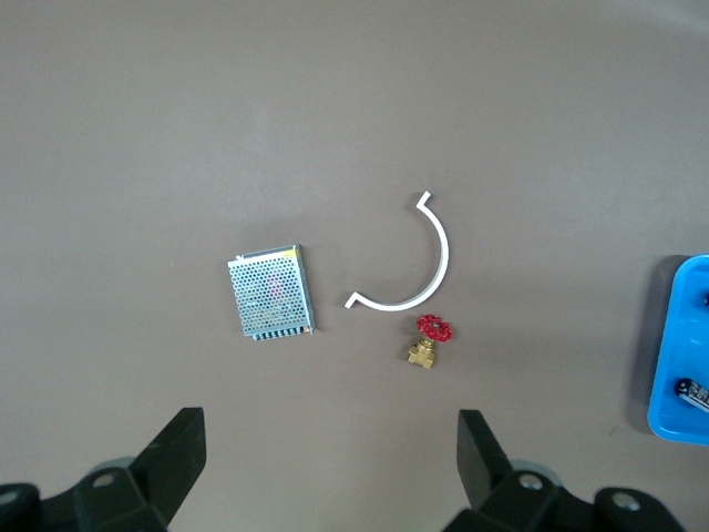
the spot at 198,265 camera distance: 647mm
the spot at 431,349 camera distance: 623mm
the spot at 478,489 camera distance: 125mm
